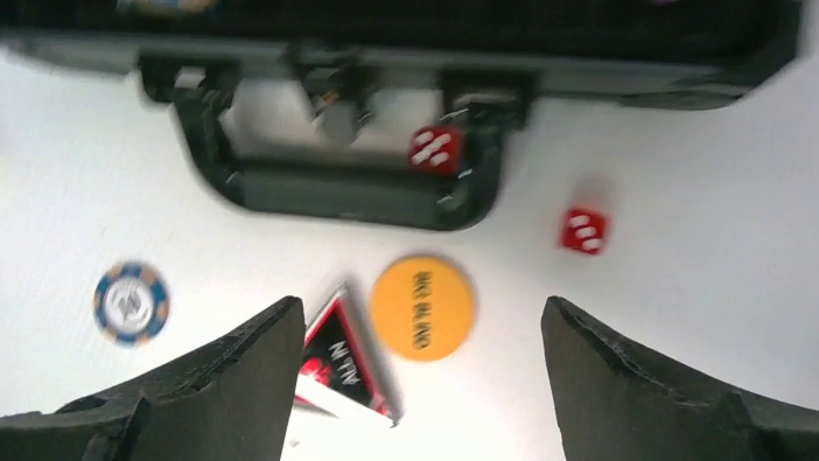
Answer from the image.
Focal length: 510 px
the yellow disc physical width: 48 mm.
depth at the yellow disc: 229 mm.
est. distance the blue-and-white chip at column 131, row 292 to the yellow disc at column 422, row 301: 150 mm.
